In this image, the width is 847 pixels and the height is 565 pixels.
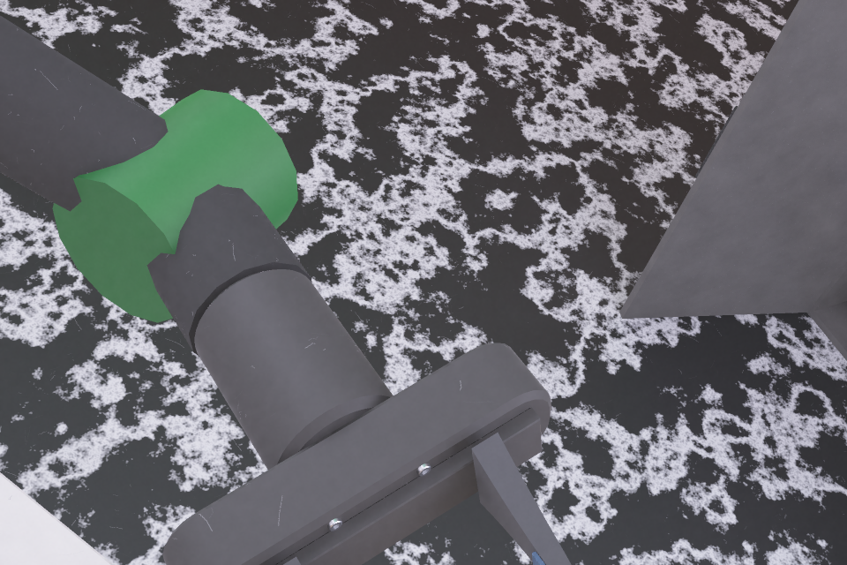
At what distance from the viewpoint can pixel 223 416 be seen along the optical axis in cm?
157.1

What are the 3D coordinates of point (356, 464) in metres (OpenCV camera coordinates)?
(-0.022, 0.060, 0.371)

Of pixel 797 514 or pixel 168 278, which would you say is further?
pixel 797 514

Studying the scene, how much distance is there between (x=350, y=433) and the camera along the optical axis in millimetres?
379

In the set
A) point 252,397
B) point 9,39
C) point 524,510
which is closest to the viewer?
point 524,510

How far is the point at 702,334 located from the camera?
1.89 m

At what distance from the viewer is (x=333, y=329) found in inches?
16.04

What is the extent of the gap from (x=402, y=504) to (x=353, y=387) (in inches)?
1.72

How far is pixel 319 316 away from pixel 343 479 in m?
0.07

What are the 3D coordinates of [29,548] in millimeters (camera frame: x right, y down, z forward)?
(-248, 167, 712)

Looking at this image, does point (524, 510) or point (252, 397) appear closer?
point (524, 510)

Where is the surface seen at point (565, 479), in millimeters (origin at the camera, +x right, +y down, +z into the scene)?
(205, 285, 1635)

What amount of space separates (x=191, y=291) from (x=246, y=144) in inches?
2.95

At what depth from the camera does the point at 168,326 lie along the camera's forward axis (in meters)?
1.65

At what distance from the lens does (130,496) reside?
1.46m

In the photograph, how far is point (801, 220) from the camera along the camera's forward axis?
69.14 inches

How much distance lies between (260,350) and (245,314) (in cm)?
1.7

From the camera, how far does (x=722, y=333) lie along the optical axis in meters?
1.90

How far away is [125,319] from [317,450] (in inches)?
52.08

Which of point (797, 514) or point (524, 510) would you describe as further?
point (797, 514)

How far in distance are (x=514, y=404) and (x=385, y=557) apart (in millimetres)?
1158

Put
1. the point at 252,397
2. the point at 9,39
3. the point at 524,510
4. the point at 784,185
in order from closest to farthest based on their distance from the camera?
the point at 524,510, the point at 252,397, the point at 9,39, the point at 784,185

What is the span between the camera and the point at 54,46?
6.479 feet
